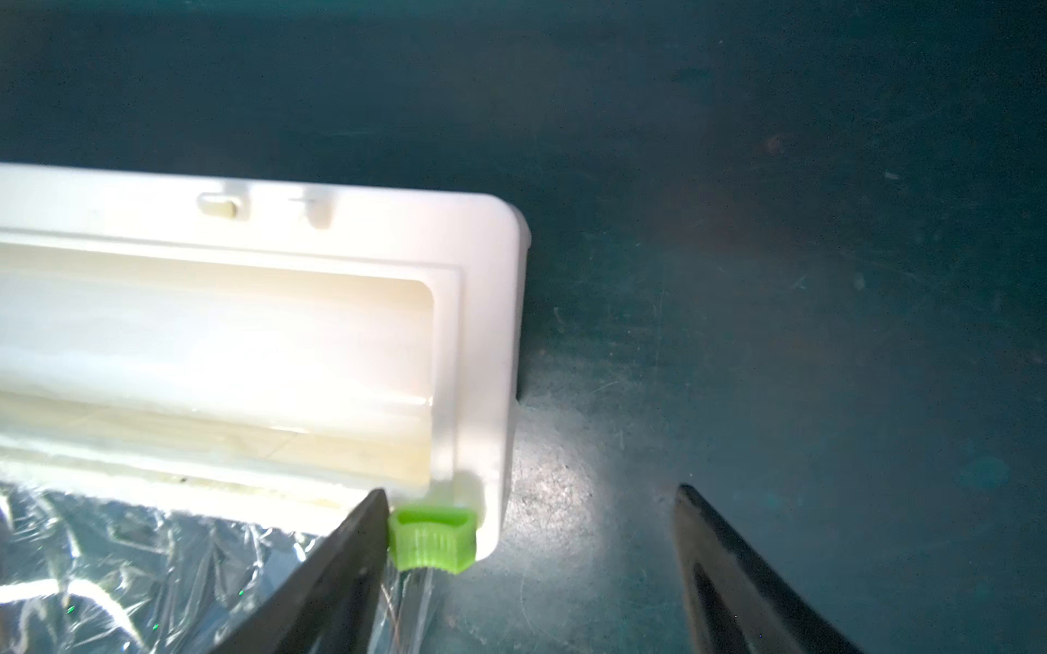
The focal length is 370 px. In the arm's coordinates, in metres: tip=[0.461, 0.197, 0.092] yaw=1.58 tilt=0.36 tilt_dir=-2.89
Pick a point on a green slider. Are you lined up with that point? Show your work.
Green slider: at (434, 538)
Where the gripper would land: (538, 411)
Error right in the picture ≈ -0.023 m
Error up in the picture ≈ -0.004 m
Picture right, in the arm's axes = (cos(yaw), sin(yaw)) = (cos(1.58), sin(1.58)) = (-0.009, 1.000)
Picture up, in the arm's axes = (-sin(yaw), cos(yaw)) = (-1.000, -0.009)
Move = error right × picture right + error up × picture up = -0.023 × (-0.009, 1.000) + (-0.004) × (-1.000, -0.009) = (0.004, -0.023) m
New position = tip + move = (0.461, 0.197) + (0.004, -0.023) = (0.465, 0.174) m
Distance to move = √(0.004² + (-0.023)²) = 0.023 m
Lined up (within 0.02 m)? 0.023 ≥ 0.02, so no
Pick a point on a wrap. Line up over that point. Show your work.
Wrap: at (141, 577)
Where the gripper would land: (538, 411)
Error right in the picture ≈ -0.213 m
Error up in the picture ≈ -0.094 m
Picture right, in the arm's axes = (cos(yaw), sin(yaw)) = (cos(1.58), sin(1.58)) = (-0.009, 1.000)
Picture up, in the arm's axes = (-sin(yaw), cos(yaw)) = (-1.000, -0.009)
Move = error right × picture right + error up × picture up = -0.213 × (-0.009, 1.000) + (-0.094) × (-1.000, -0.009) = (0.096, -0.212) m
New position = tip + move = (0.461, 0.197) + (0.096, -0.212) = (0.557, -0.015) m
Distance to move = √(0.096² + (-0.212)²) = 0.233 m
Lined up before the move (within 0.02 m)? 0.233 ≥ 0.02, so no
